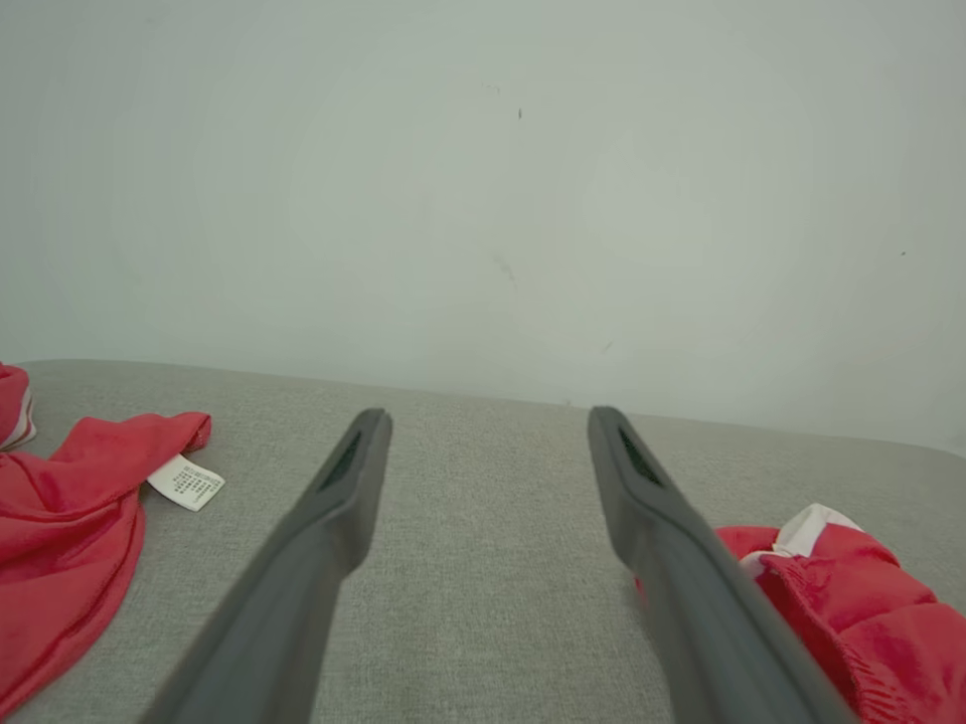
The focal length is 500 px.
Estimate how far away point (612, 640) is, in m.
0.226
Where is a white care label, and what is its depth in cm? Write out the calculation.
Pixel: (188, 484)
Opposite edges: (160, 468), (211, 497)
Apparent size = √((211 − 160)² + (497 − 468)²) = 59 px
Physical size ≈ 3.0 cm
Distance from the camera = focal length × physical size / apparent size = 500 × 3.0 / 59 = 25.4 cm
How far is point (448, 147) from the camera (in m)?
0.531
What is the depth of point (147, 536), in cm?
23.1
